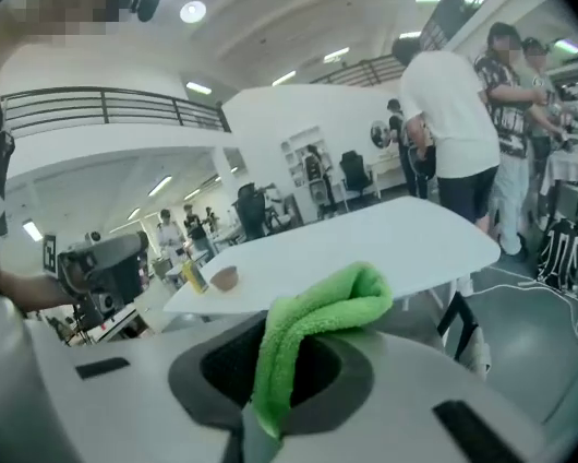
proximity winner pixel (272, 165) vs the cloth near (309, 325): cloth near (309, 325)
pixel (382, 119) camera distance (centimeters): 266
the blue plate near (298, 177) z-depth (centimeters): no blue plate in this image
